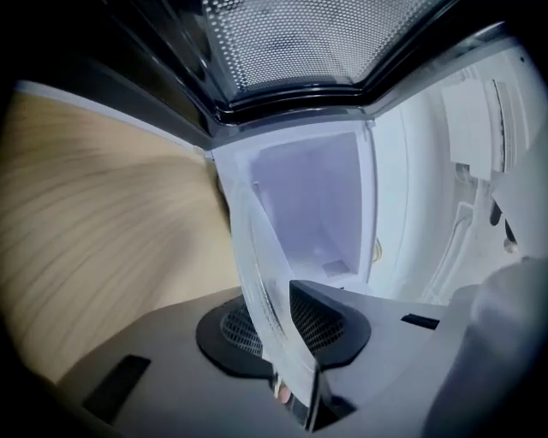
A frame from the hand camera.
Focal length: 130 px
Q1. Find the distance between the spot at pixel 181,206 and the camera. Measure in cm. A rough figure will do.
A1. About 11 centimeters

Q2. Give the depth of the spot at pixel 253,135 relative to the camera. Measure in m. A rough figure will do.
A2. About 0.14 meters

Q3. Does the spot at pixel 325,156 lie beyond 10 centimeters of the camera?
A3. Yes

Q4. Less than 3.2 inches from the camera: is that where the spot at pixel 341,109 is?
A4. No

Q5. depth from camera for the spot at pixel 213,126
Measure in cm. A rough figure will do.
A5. About 10 centimeters

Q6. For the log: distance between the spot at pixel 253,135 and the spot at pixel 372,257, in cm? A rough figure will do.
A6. About 31 centimeters

